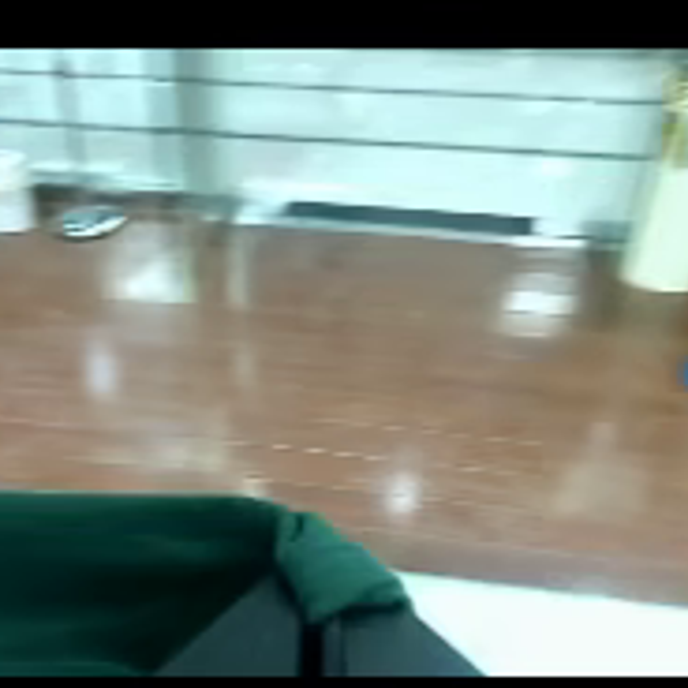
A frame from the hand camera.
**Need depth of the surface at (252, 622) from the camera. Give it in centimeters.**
14.7 cm

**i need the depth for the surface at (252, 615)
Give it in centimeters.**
15.1 cm

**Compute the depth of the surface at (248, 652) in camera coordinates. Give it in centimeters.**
13.4 cm

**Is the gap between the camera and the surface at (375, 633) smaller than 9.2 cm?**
no

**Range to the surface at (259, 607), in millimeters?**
155 mm

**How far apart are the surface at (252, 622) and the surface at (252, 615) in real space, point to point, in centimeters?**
0.4 cm

